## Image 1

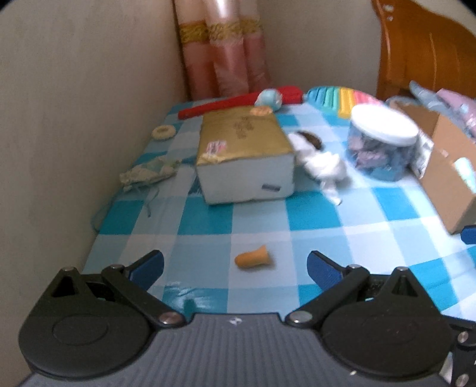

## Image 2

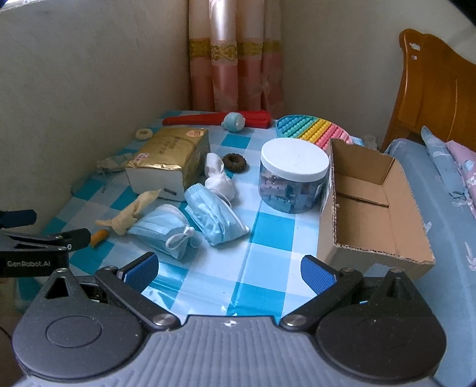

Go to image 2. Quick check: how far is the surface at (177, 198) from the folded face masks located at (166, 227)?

About 92 millimeters.

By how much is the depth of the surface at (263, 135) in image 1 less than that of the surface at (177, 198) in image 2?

94 millimeters.

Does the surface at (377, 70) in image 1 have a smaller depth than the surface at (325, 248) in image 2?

Nope.

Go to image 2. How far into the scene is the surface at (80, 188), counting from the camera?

About 344 millimeters.

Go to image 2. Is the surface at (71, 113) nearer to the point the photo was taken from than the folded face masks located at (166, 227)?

Nope.

